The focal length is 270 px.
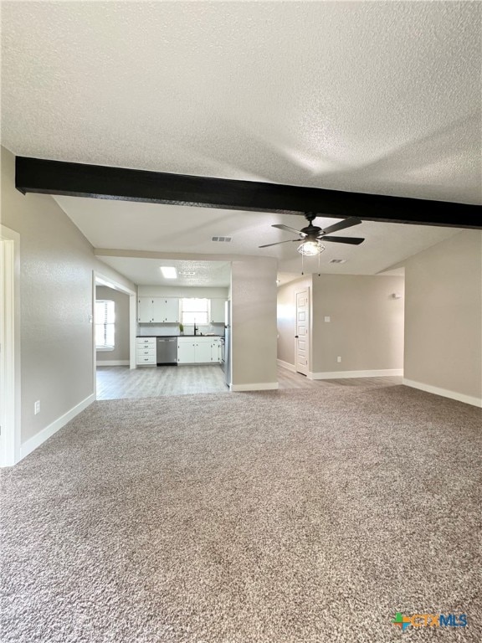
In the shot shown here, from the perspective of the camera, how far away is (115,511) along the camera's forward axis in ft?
5.96

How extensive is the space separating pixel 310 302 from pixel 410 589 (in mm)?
5428

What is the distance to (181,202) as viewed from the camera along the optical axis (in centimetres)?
275

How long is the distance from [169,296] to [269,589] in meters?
7.88

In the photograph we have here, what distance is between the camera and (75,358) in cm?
375

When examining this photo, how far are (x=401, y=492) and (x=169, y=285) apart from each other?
24.5 ft

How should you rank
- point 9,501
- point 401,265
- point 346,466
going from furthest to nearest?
1. point 401,265
2. point 346,466
3. point 9,501

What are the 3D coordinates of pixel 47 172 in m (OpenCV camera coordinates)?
(-1.72, -1.32, 2.42)

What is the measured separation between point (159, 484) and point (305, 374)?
16.7ft

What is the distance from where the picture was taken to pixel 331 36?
1374mm

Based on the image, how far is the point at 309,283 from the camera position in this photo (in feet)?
21.3

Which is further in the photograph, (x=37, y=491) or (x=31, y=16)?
(x=37, y=491)

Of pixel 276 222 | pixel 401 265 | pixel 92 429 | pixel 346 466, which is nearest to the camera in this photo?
pixel 346 466

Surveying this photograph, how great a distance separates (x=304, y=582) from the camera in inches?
51.8

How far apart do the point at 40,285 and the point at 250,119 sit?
256 cm

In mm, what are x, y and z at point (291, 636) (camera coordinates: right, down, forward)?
(201, 1251, 1082)

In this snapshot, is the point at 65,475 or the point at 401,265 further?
the point at 401,265

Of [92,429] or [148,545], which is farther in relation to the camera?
[92,429]

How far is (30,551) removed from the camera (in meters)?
1.50

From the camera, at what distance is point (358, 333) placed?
6.60 meters

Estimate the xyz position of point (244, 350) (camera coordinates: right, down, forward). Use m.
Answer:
(0.07, 0.54, 5.11)

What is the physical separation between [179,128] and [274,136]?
722 millimetres

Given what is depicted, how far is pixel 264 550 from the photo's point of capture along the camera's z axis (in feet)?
4.94
